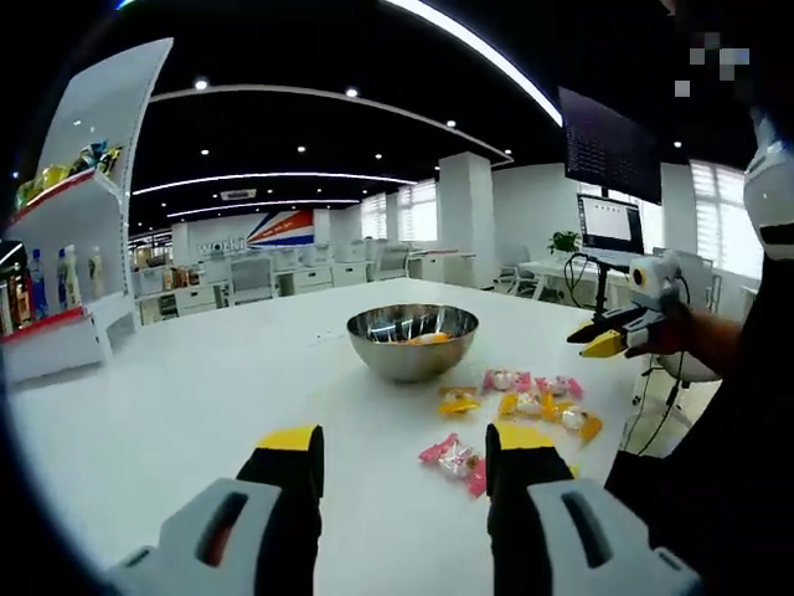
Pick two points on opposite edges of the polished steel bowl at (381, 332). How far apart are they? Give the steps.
Physical size ≈ 15.5 cm
Edge pixels: (352, 343), (470, 343)
Apparent size = 470 - 352 = 118 px
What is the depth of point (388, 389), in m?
0.37
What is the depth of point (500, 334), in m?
0.56
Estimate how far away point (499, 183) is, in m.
4.86
